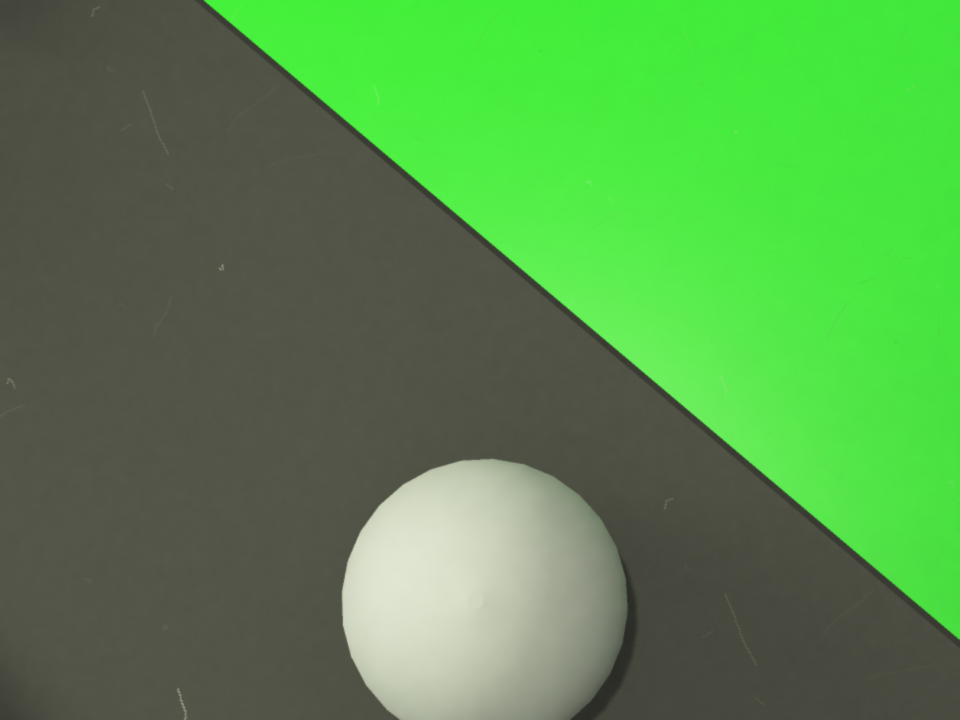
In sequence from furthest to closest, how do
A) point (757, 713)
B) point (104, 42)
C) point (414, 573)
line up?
point (104, 42) > point (757, 713) > point (414, 573)

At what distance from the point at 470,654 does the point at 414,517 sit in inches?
1.35

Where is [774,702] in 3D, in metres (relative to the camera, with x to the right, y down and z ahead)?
(0.075, 0.087, 0.434)

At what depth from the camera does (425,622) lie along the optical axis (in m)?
0.38

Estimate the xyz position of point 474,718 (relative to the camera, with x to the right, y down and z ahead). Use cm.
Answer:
(-0.1, 8.1, 38.3)

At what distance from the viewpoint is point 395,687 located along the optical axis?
387 mm

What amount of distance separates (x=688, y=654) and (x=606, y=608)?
5.8cm

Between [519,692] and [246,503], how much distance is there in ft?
0.35

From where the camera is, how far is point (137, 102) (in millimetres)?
470

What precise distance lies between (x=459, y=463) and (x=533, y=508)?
0.03 m

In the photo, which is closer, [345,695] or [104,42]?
[345,695]

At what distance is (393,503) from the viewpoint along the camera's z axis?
15.72 inches

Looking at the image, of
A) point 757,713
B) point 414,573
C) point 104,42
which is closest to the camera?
point 414,573

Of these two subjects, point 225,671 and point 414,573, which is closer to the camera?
point 414,573

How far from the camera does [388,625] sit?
383 millimetres

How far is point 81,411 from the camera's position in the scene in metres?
0.46

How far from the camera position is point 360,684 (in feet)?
1.45

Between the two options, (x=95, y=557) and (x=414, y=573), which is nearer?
(x=414, y=573)

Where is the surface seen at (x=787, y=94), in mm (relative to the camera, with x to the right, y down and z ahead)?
(258, -223, 1430)

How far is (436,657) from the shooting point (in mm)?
377

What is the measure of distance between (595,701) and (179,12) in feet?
0.72

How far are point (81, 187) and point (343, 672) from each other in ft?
0.49

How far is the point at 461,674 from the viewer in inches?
14.84
